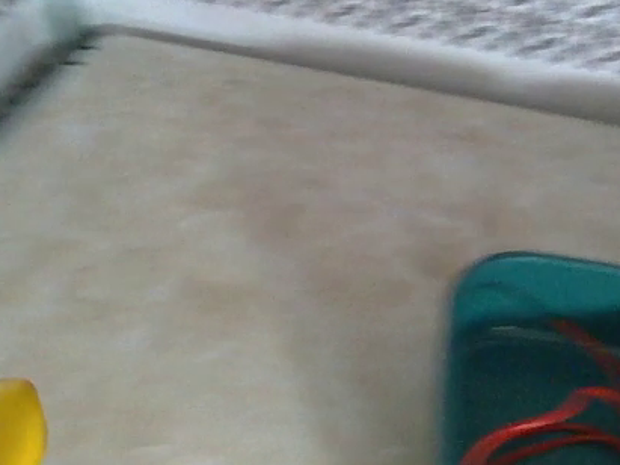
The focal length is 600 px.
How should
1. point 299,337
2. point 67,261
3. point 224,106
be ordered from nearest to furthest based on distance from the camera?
point 299,337 → point 67,261 → point 224,106

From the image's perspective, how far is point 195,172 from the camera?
459 mm

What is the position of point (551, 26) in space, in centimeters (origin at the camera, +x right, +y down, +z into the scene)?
(20.8, -17.7, 49.2)

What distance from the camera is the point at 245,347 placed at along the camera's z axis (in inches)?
14.16

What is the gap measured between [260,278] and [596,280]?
0.670 feet

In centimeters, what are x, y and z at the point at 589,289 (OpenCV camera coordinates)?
(15.7, 3.2, 33.0)

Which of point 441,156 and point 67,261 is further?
point 441,156

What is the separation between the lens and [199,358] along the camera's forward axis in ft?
1.163

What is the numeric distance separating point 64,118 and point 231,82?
147mm

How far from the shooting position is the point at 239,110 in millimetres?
511

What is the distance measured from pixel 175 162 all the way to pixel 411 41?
0.242 meters

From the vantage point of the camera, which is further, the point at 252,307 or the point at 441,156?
the point at 441,156

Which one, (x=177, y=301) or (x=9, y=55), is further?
(x=9, y=55)

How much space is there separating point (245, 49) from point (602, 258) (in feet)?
1.254

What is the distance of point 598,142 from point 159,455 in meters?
0.420

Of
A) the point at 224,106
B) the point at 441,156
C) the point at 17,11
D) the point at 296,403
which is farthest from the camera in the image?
the point at 17,11

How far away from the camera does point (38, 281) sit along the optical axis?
0.388 m

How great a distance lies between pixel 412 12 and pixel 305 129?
146mm

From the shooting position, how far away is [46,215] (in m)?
0.427

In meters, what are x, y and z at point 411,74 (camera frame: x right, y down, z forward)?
(0.098, -0.152, 0.561)

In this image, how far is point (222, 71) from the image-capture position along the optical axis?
1.810 ft

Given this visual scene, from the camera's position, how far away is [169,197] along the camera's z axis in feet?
1.447

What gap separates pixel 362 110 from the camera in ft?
1.693
